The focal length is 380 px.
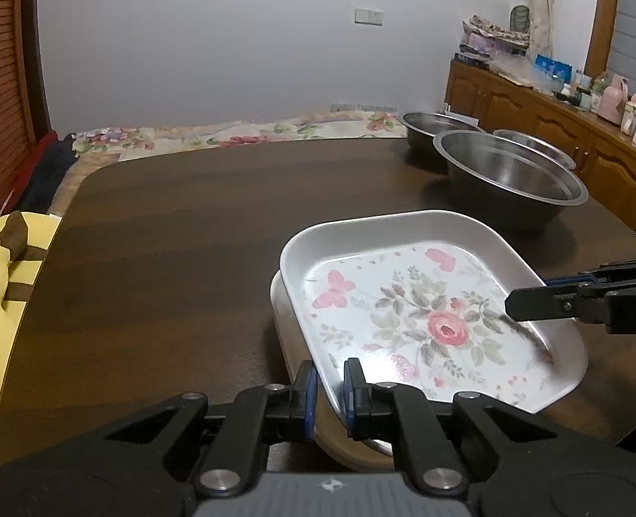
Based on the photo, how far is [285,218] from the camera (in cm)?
33.7

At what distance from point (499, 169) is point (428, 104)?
2.096 meters

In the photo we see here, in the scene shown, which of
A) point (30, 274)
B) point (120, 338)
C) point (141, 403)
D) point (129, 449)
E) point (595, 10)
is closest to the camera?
point (129, 449)

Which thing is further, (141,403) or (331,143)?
(331,143)

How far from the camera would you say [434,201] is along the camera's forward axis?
15.07 inches

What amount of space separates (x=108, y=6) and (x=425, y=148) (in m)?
1.949

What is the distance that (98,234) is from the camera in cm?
30.9

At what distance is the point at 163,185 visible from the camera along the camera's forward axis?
0.386 metres

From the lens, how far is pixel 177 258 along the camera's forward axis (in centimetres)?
28.5

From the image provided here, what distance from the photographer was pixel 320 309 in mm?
201

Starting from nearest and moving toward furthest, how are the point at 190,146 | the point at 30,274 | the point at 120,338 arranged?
the point at 120,338
the point at 30,274
the point at 190,146

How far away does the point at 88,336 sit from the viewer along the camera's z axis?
215 mm

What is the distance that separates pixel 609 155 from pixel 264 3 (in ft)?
5.835

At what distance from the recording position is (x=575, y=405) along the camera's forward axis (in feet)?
0.614

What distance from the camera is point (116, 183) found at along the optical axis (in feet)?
1.281

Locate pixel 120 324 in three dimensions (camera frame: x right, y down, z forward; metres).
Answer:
(-0.133, 0.042, 0.226)

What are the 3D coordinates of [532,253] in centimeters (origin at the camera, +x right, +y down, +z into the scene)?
(20.5, -0.8, 32.1)

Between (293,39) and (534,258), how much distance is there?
196.1cm

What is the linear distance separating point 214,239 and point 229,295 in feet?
0.234

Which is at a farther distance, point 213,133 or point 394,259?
point 213,133

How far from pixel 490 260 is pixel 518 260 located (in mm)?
21

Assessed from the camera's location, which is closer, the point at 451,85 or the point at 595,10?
the point at 595,10

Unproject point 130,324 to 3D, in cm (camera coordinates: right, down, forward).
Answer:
(-12.5, 4.2, 22.7)
